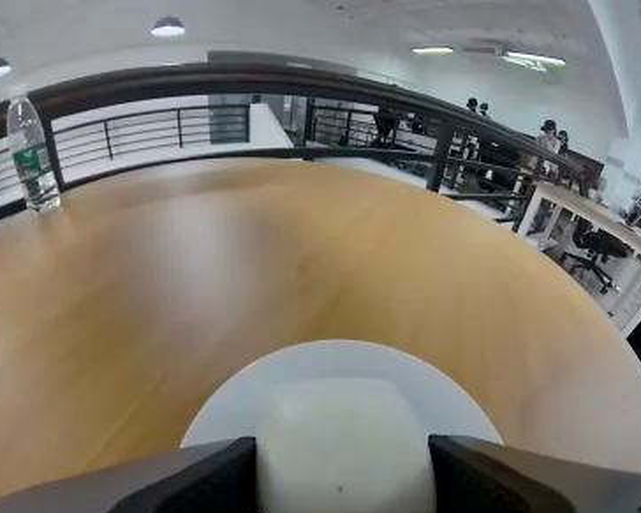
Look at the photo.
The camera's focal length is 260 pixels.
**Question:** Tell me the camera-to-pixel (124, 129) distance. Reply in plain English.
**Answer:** 471.4 cm.

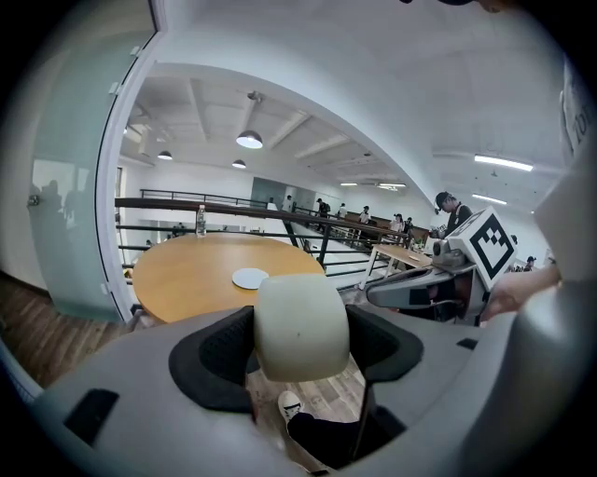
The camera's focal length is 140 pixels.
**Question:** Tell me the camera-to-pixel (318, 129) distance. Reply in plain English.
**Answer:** 399.4 cm.

